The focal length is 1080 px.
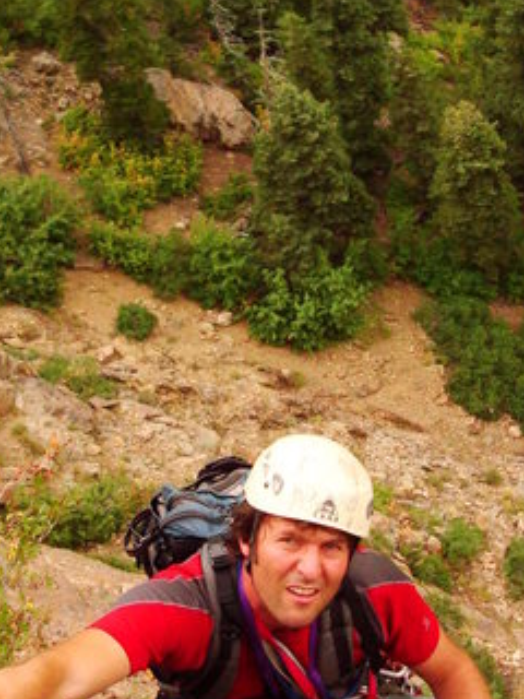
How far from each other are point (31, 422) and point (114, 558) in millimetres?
4524

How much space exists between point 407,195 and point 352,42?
466cm

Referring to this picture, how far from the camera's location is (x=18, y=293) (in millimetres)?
26065

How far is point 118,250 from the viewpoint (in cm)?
2788

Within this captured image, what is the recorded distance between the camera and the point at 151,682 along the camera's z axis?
948cm

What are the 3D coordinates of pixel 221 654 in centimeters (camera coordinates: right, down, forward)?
(-17, 125, 443)

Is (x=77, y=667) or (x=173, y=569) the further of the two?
(x=173, y=569)

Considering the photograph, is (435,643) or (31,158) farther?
(31,158)

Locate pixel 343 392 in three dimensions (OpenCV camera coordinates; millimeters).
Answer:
(1976, 1026, 26089)

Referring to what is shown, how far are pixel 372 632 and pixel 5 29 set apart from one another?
31.6 meters

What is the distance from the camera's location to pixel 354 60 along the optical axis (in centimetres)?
2998

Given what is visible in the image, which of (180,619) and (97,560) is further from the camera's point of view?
(97,560)

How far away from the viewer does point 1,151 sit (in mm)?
30174

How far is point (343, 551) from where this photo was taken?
4.48 m

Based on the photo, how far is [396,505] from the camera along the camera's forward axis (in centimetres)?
2112

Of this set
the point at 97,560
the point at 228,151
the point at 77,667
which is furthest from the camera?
the point at 228,151

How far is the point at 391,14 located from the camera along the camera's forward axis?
3496cm

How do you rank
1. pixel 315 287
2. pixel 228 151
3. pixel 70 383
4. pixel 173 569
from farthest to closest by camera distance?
pixel 228 151, pixel 315 287, pixel 70 383, pixel 173 569

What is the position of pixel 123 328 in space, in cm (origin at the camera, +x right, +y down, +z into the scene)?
(-337, -51, 2603)

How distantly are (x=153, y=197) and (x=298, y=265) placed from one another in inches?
195

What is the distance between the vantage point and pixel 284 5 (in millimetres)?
33346

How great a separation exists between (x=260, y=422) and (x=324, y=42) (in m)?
11.9

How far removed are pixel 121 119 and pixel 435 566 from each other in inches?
636
